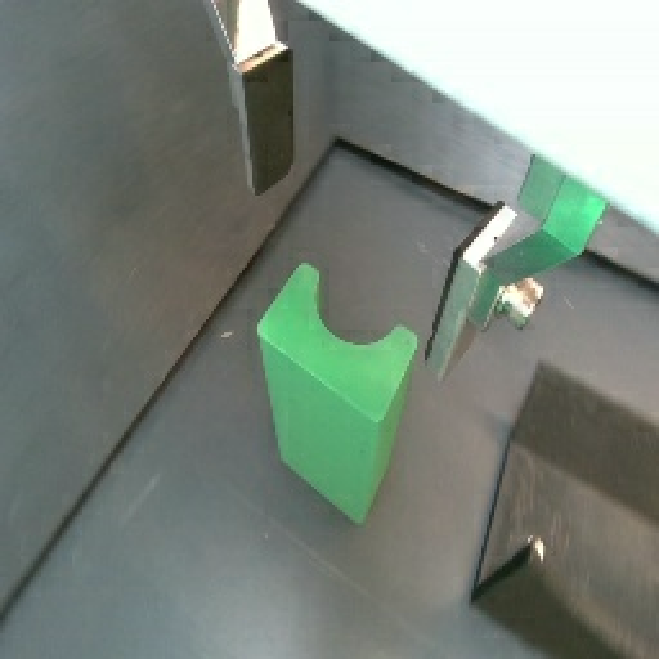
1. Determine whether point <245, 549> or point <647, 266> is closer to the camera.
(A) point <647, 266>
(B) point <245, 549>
B
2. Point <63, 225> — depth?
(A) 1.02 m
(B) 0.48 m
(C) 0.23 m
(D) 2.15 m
C
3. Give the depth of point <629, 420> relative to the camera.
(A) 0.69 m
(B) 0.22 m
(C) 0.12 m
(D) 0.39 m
B
